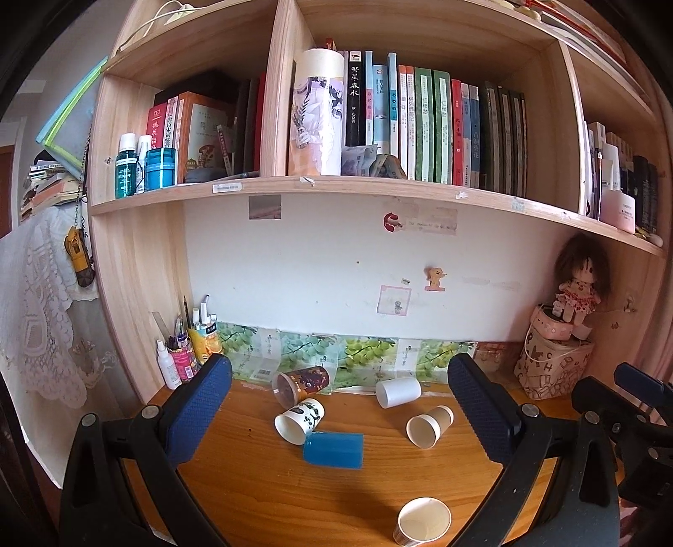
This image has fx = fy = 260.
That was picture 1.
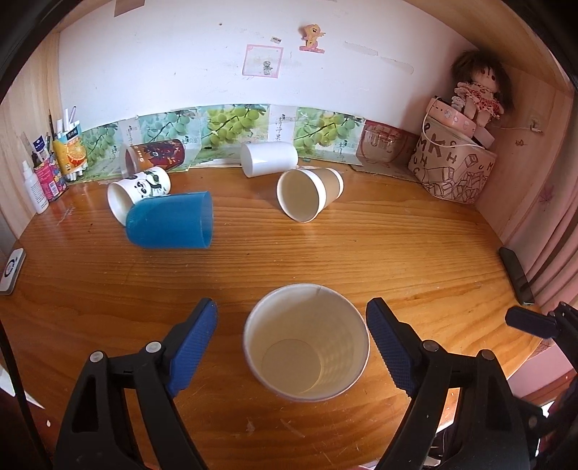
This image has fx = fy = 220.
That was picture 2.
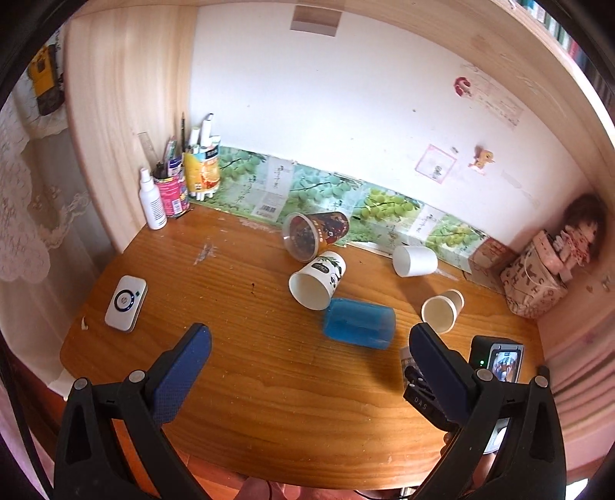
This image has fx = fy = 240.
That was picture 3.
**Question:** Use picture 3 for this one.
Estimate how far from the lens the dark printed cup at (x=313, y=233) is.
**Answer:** 0.386 m

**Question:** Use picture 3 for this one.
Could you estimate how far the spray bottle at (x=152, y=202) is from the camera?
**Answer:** 0.364 m

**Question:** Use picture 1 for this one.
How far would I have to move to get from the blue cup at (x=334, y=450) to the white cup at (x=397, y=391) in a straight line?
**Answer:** 0.205 m

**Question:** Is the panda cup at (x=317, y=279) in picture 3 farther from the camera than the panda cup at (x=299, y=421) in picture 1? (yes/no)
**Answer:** No

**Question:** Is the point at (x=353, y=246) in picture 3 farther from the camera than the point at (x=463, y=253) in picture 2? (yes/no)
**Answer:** Yes

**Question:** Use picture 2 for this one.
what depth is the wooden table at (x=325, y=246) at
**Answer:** 0.281 m

